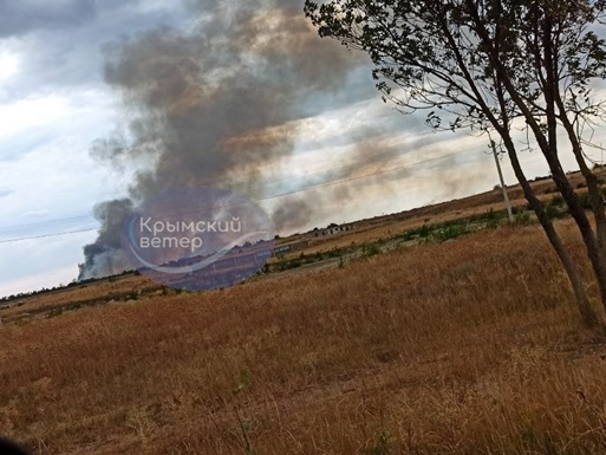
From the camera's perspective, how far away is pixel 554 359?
7748 mm

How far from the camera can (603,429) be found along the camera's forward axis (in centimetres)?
417

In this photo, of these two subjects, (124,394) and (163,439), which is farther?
(124,394)

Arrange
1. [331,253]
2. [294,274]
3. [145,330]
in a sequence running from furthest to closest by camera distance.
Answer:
[331,253] > [294,274] > [145,330]

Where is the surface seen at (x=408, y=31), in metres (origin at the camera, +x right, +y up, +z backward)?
(1.78, 3.31, -10.58)

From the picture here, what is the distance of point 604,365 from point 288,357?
7.41 metres

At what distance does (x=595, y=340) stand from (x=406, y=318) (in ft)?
16.6

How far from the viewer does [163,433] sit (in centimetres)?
910

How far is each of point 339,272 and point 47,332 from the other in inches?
509

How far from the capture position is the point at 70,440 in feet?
34.8

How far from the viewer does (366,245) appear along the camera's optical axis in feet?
207

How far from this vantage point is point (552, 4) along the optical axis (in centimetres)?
897

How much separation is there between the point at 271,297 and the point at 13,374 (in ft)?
31.0

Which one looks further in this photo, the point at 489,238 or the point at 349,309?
the point at 489,238

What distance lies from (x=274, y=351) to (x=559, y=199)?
49.9 metres

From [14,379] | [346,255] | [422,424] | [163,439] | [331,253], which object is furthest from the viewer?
[331,253]

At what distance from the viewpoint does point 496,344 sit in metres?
9.97

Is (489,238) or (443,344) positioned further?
(489,238)

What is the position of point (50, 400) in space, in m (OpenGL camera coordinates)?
(-5.50, -3.75, -13.51)

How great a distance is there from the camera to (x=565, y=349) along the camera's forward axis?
931cm

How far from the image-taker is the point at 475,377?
791cm

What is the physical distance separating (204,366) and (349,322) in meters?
3.81

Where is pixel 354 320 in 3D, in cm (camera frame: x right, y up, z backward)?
(127, -229, -1534)
